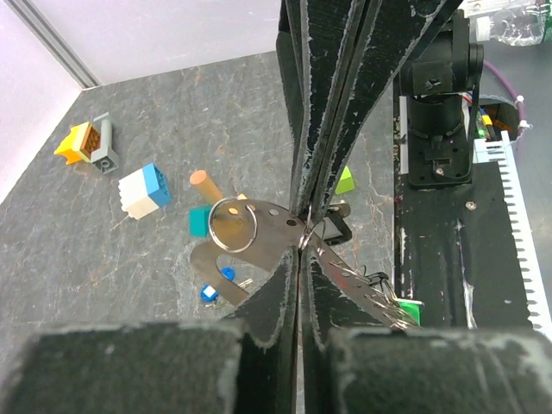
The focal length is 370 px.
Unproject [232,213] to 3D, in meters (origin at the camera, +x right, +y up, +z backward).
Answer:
(-0.017, -0.003, -0.147)

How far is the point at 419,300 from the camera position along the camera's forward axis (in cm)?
35.4

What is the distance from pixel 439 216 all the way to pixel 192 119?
45.7cm

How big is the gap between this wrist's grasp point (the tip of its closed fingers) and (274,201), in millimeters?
348

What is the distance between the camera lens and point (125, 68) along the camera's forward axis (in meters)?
0.876

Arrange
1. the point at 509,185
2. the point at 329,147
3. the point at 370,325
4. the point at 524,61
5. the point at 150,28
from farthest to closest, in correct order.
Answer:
the point at 150,28 → the point at 524,61 → the point at 509,185 → the point at 329,147 → the point at 370,325

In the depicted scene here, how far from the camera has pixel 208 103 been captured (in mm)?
685

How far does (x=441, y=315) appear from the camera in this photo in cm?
34.0

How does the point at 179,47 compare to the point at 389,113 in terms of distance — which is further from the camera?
the point at 179,47

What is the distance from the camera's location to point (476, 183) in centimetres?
40.5

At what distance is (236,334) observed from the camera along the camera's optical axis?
0.115 feet

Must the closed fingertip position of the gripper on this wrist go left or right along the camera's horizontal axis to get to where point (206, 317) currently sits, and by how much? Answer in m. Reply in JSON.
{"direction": "left", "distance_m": 0.087}

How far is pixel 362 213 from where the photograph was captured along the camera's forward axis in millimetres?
438

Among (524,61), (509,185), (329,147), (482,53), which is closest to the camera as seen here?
(329,147)

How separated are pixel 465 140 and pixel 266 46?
0.479 meters

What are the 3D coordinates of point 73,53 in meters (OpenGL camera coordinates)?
(-0.451, 0.345, -0.867)

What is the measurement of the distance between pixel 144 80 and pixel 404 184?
2.046ft

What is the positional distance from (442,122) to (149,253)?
410 millimetres

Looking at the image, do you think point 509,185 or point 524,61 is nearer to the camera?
point 509,185

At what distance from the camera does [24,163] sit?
0.770 metres

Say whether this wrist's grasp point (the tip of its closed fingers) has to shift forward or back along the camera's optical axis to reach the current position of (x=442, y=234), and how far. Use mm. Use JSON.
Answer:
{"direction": "forward", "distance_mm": 237}

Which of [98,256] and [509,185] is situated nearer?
[509,185]

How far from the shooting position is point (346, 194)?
0.462m

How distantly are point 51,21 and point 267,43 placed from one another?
0.460 metres

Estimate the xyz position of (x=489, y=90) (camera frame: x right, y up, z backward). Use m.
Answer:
(0.287, 0.156, -0.478)

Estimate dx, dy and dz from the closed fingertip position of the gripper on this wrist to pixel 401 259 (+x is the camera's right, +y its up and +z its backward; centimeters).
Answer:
(12.4, -3.6, -23.8)

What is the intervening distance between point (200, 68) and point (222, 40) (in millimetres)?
74
